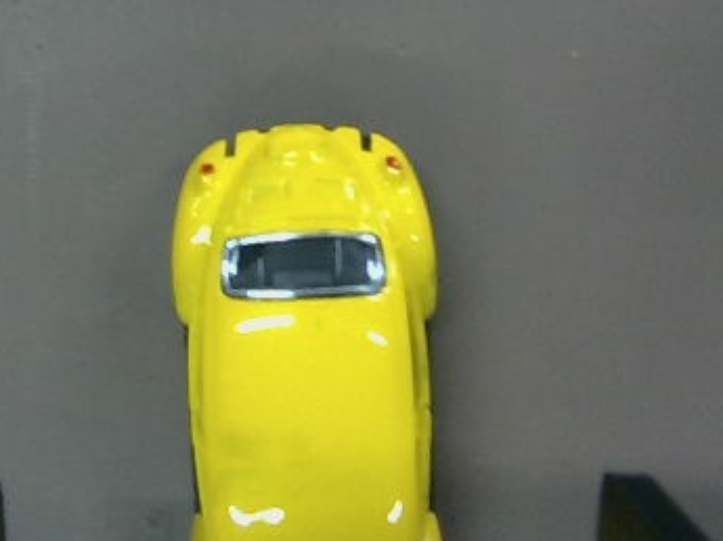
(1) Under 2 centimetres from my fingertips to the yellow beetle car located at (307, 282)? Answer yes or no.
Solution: no
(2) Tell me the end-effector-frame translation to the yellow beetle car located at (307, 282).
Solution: right 0.2 centimetres, up 3.7 centimetres, forward 0.5 centimetres
